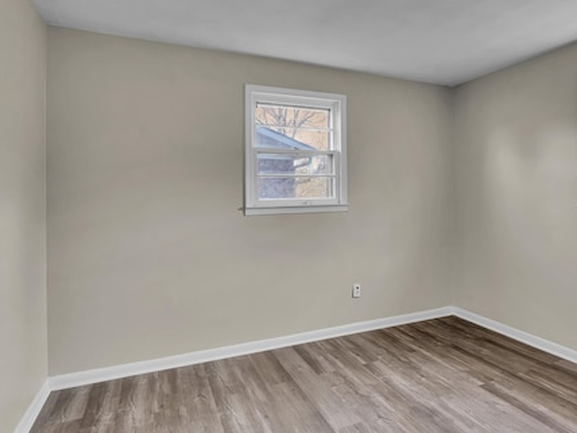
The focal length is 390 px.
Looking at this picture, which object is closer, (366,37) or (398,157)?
(366,37)

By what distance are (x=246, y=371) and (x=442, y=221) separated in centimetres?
245

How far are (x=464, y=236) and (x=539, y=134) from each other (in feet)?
4.33

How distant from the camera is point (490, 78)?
11.3 ft

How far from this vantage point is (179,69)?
10.0 feet

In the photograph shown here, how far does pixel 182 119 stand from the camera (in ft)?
10.1

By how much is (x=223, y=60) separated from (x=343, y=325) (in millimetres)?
2566

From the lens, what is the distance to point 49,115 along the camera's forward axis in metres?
2.82

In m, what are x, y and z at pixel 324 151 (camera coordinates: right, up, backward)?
(0.34, 0.60, -3.51)

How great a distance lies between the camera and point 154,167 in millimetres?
3034

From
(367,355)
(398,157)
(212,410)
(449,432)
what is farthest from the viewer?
(398,157)

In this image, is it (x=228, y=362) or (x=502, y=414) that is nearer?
(x=502, y=414)

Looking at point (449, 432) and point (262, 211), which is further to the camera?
point (262, 211)

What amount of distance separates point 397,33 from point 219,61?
1429 mm

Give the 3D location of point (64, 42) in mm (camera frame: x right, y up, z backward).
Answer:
(-1515, 1204, -2821)

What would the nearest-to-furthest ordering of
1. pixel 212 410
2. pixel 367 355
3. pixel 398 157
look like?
pixel 212 410 < pixel 367 355 < pixel 398 157

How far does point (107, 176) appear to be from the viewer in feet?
9.66

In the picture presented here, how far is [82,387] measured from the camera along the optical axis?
2.94 m

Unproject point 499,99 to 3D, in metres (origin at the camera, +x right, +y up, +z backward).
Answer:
(2.00, 1.11, -3.36)

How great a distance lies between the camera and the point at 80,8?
2.51m

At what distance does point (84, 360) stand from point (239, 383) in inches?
43.2

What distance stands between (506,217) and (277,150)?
221 cm

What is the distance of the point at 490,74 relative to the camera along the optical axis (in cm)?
344
